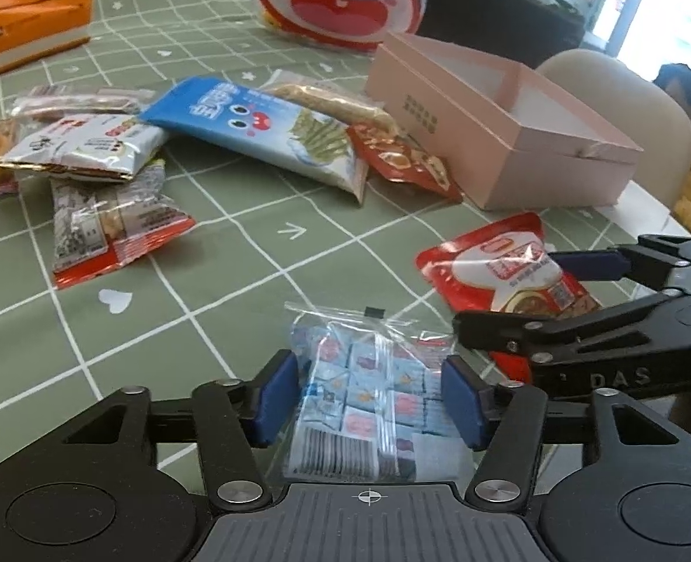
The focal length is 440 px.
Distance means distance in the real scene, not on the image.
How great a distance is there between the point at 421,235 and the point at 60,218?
0.199 m

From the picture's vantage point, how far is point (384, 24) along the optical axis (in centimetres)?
48.1

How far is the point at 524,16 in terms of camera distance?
1721mm

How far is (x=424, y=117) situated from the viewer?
33.4 cm

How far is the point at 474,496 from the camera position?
0.061 m

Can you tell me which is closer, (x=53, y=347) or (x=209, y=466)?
(x=209, y=466)

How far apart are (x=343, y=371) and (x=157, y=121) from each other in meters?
0.191

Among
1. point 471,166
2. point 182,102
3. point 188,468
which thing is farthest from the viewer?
point 471,166

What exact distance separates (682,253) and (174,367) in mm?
250

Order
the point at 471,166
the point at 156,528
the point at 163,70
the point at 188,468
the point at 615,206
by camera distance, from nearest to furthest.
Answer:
the point at 156,528
the point at 188,468
the point at 471,166
the point at 163,70
the point at 615,206

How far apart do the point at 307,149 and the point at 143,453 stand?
21.9 centimetres

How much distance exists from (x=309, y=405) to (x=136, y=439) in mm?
66

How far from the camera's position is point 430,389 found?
0.142m

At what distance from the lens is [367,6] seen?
0.460 meters

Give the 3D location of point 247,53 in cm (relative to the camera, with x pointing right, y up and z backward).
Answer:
(-11.0, 24.5, -42.1)

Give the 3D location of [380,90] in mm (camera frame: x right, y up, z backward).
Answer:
(32, 180, -386)

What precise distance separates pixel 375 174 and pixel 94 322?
204mm

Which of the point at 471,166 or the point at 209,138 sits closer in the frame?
the point at 209,138

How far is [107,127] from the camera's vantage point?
0.717 feet

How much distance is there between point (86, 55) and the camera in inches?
13.46

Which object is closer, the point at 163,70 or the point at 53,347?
the point at 53,347

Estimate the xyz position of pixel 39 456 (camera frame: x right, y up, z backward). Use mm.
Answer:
(-57, -33, -61)

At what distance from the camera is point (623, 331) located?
13.6 centimetres
